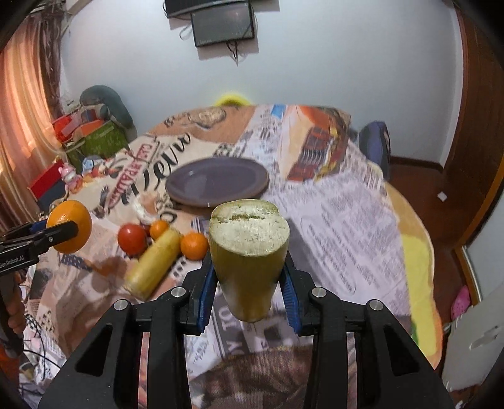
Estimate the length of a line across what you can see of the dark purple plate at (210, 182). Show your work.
Actual size ~ 18.9 cm
Edge pixels: (167, 192), (266, 170)
Size in the image = sqrt((266 - 167)**2 + (192 - 170)**2) = 101 px
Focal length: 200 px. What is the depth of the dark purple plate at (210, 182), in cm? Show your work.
Depth = focal length * actual size / size in the image = 200 * 18.9 / 101 = 37.4 cm
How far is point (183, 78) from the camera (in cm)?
112.4
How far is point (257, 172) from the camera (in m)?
0.371
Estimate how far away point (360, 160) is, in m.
0.390
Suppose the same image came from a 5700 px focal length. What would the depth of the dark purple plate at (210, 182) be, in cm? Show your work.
Depth = focal length * actual size / size in the image = 5700 * 18.9 / 101 = 1066.6 cm
